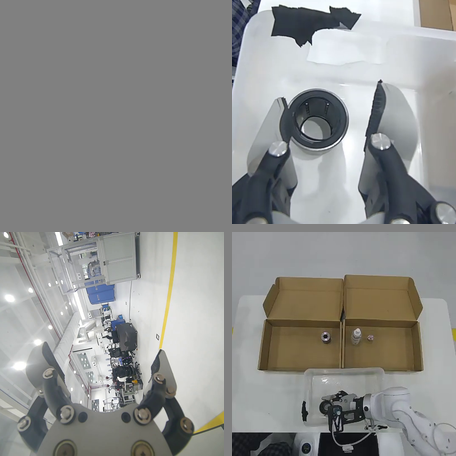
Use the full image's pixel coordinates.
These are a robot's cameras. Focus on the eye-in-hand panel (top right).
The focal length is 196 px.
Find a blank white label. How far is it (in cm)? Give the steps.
Pixel: (344, 50)
Opposite edges: (312, 45), (383, 50)
Apparent span = sqrt((383 - 312)^2 + (50 - 45)^2) = 71 px
Physical span: about 6.7 cm
Distance = focal length * physical span / apparent span = 196 * 6.7 / 71 = 18.5 cm
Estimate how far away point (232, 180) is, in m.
0.116
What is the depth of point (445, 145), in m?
0.189
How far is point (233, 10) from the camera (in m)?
0.392
